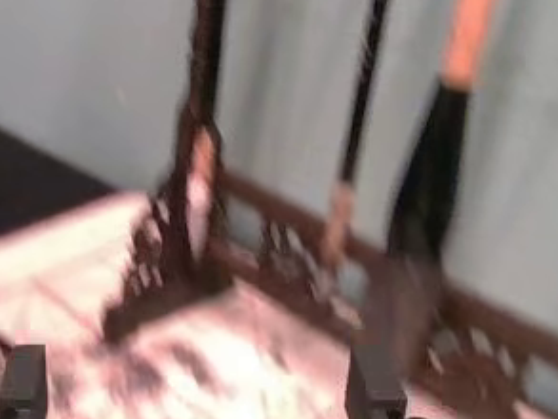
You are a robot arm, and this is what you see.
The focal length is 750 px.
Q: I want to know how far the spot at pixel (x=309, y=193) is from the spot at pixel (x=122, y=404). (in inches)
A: 8 inches
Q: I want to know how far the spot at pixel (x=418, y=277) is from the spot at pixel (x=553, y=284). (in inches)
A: 6 inches
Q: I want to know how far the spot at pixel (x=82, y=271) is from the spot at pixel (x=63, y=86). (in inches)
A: 8 inches
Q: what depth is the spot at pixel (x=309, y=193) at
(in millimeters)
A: 526 millimeters
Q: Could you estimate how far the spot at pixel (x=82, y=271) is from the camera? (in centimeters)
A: 49 centimeters
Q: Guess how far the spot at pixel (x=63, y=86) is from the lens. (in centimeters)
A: 62 centimeters
